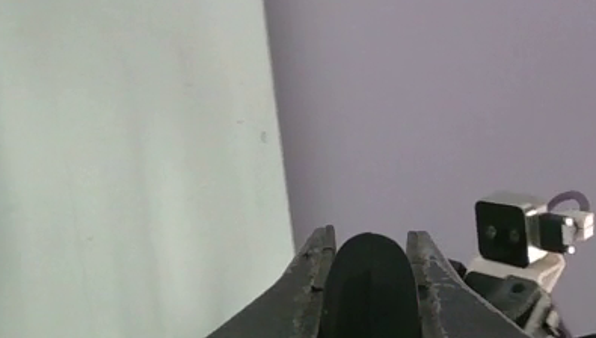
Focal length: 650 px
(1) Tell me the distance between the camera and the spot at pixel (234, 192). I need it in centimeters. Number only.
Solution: 76.8
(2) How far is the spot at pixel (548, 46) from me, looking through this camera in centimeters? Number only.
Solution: 84.6
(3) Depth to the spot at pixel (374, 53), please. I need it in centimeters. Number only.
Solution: 93.2
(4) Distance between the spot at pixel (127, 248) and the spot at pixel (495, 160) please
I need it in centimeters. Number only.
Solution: 51.9
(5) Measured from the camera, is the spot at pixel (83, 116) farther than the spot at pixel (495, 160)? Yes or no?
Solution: No.
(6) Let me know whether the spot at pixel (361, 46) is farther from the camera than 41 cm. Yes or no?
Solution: Yes.
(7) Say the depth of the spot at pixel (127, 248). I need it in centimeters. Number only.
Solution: 56.6
